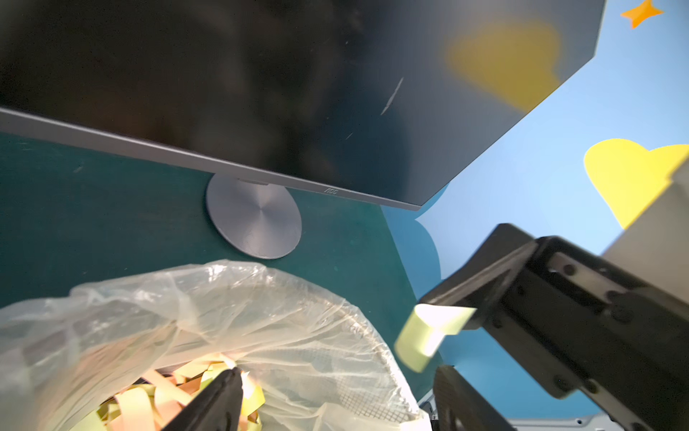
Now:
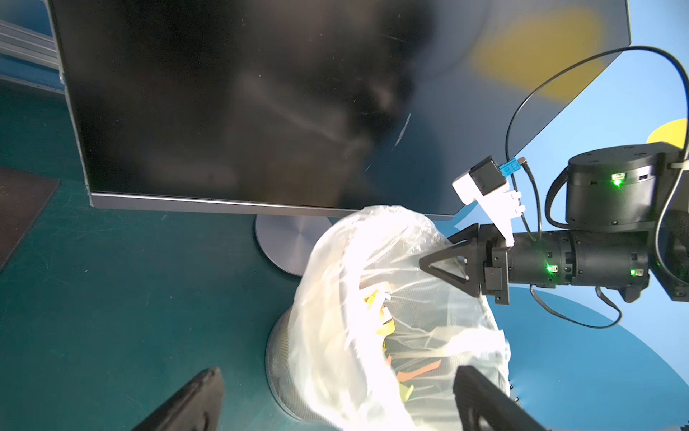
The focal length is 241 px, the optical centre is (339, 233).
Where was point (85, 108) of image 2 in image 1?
out of view
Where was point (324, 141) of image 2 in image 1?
[305, 90]
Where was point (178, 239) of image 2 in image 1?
[99, 200]
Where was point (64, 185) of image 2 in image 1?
out of view
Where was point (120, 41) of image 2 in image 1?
out of view
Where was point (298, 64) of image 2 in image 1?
out of view
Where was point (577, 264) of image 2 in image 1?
moved
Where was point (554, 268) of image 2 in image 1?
moved
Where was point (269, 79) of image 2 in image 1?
out of view
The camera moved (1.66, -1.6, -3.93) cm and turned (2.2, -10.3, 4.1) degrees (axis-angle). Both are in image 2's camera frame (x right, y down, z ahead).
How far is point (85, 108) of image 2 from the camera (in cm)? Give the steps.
Match in image 1: out of view, so can't triangulate
Estimated depth: about 15.7 cm
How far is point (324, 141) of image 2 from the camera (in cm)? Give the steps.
Match in image 1: (305, 90)
Lens distortion: small, but non-square pixels can throw off triangulation
Estimated depth: about 25.7 cm
